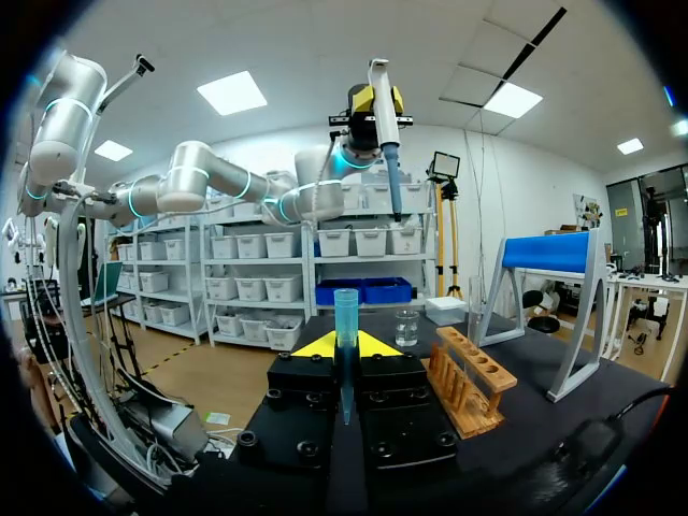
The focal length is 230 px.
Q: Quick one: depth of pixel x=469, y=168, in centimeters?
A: 252.2cm.
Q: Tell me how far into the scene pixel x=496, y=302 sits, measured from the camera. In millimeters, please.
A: 2495mm.
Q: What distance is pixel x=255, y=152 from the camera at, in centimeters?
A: 259.6cm.
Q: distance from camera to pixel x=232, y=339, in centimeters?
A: 204.0cm.
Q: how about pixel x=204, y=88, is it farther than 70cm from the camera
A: Yes.
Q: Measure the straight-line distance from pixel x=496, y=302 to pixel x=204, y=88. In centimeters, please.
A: 418.6cm.
